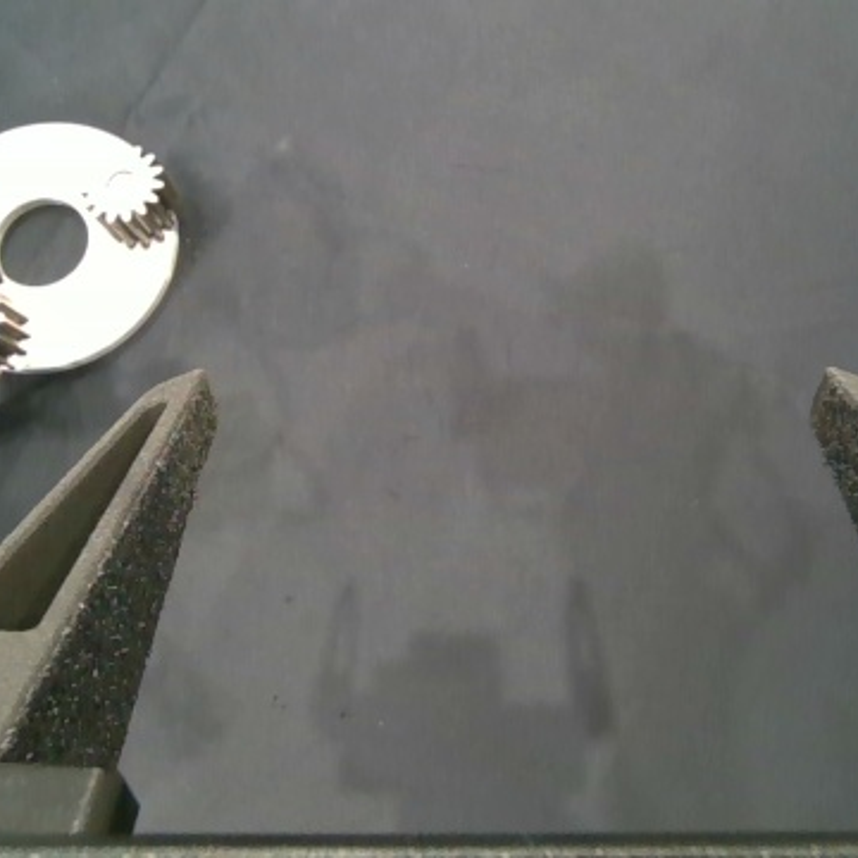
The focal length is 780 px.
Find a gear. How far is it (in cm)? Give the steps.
Pixel: (132, 203)
Endpoints: (110, 230), (166, 177)
Span in pixels = √((166 − 110)² + (230 − 177)²) = 77 px
Actual span ≈ 3.9 cm
Depth = focal length × actual span ÷ span in pixels = 780 × 3.9 ÷ 77 = 39.5 cm
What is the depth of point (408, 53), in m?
0.434
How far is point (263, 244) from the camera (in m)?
0.408
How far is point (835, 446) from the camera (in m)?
0.117
